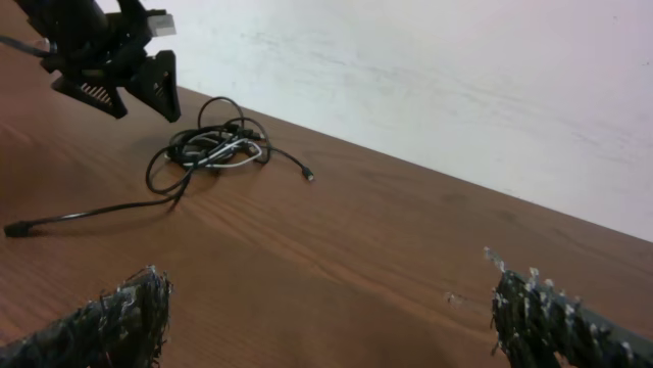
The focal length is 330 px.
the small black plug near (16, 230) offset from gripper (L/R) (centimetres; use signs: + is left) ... 29
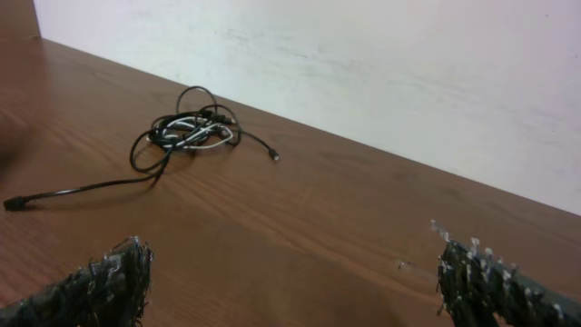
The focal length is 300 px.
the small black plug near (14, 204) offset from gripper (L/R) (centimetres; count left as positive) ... 29
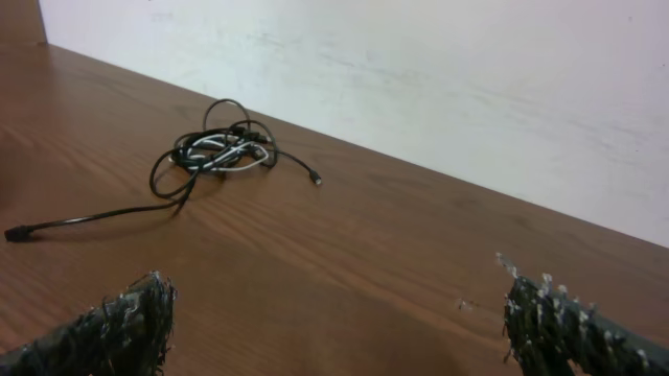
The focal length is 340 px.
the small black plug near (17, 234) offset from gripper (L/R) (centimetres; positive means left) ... 29
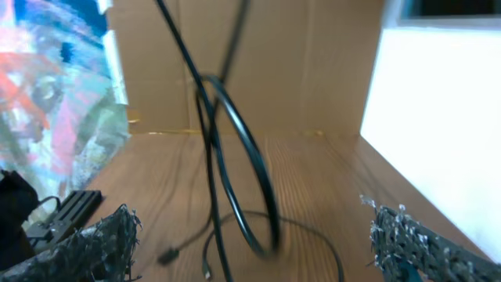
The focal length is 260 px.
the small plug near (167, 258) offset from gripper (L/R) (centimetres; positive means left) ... 14
